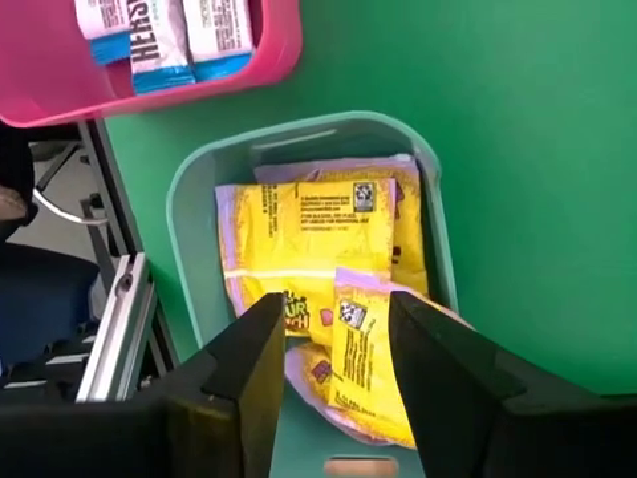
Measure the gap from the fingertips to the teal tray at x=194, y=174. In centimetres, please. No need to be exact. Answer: about 9 cm
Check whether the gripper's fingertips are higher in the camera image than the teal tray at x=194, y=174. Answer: no
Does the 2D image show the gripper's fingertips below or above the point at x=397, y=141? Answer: below
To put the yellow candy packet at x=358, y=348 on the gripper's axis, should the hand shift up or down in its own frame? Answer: down
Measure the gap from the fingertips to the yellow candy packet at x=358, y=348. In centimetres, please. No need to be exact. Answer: about 7 cm
